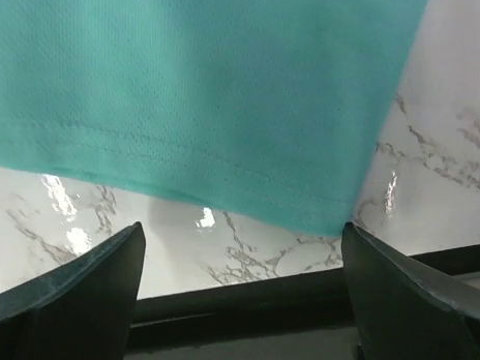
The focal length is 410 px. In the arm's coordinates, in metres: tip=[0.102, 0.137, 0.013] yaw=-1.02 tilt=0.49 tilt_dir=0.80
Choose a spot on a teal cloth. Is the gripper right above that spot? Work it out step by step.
Teal cloth: at (215, 68)
Where the gripper would land: (245, 224)
Offset right in the picture ≈ -0.009 m
Offset up in the picture ≈ 0.058 m
Picture right, in the arm's axes = (cos(yaw), sin(yaw)) = (cos(-1.02), sin(-1.02)) = (0.523, -0.852)
Picture up, in the arm's axes = (-sin(yaw), cos(yaw)) = (0.852, 0.523)
Move = offset right × picture right + offset up × picture up = -0.009 × (0.523, -0.852) + 0.058 × (0.852, 0.523) = (0.045, 0.038) m
Goal = tip + move = (0.102, 0.137) + (0.045, 0.038) = (0.147, 0.175) m
Distance to move = √(0.045² + 0.038²) = 0.059 m
Lined up (within 0.02 m)? 0.059 ≥ 0.02, so no
